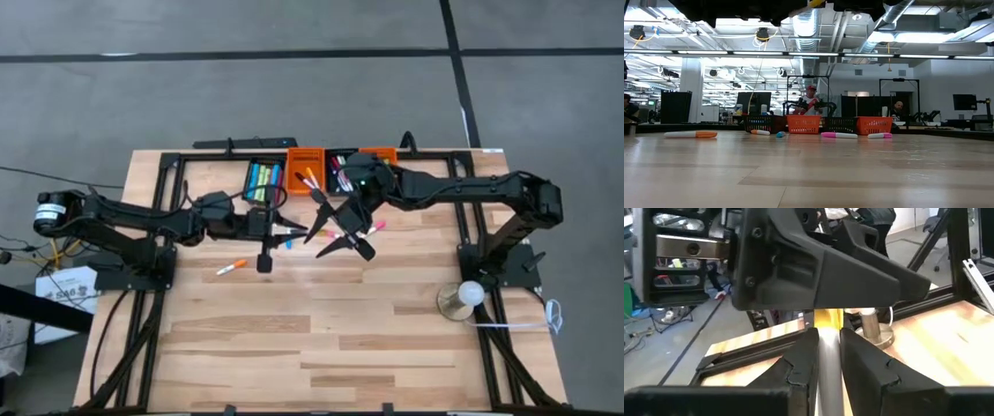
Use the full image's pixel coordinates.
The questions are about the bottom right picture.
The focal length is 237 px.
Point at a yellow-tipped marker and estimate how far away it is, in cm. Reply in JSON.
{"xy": [828, 320], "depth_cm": 10.6}
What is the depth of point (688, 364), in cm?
255.9
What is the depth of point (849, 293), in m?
0.110
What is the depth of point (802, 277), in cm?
11.5
